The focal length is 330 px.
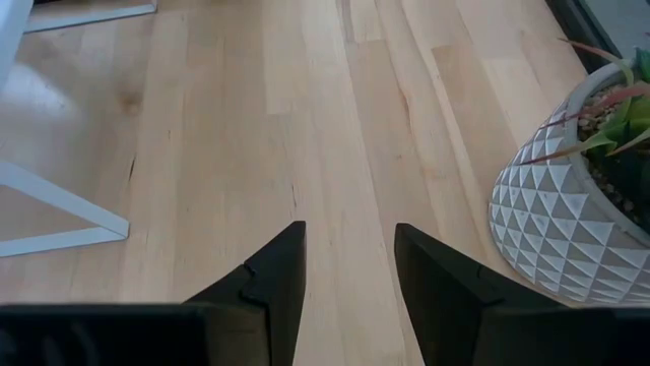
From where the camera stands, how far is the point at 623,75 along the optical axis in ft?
0.605

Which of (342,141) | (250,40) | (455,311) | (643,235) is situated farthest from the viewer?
(250,40)

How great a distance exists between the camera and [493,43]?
0.359m

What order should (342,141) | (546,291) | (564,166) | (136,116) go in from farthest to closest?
1. (136,116)
2. (342,141)
3. (546,291)
4. (564,166)

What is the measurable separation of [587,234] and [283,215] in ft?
0.711

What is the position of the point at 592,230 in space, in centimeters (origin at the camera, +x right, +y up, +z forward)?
(13.9, -2.5, 16.9)

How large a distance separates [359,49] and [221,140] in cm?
18.3

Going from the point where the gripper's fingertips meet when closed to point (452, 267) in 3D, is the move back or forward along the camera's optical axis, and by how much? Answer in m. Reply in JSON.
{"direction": "back", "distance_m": 0.036}

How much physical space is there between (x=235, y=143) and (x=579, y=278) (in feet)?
0.981

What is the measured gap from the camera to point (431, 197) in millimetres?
294

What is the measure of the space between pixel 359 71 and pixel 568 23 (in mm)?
231

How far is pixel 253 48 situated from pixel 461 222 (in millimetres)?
297

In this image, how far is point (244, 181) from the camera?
0.317m

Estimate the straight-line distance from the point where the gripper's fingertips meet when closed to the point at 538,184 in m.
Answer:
0.151

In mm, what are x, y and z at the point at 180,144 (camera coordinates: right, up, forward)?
(-149, 38, 341)

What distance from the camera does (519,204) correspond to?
0.223 m

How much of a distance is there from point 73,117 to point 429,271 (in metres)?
0.432

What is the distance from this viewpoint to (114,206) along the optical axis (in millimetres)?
318

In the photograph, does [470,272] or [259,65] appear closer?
[470,272]

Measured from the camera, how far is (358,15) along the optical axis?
39.3cm

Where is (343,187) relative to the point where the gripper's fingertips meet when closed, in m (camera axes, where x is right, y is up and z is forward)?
(0.008, 0.013, 0.197)

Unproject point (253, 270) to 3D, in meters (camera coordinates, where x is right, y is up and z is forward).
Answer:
(-0.015, -0.019, 0.071)

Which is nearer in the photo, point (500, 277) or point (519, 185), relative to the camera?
point (500, 277)

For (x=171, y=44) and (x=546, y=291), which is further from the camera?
(x=171, y=44)

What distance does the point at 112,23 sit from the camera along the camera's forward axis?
0.425m

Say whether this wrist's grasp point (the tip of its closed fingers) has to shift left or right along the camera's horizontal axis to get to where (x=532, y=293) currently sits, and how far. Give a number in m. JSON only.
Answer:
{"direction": "right", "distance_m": 0.030}

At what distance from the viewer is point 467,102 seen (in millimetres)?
331
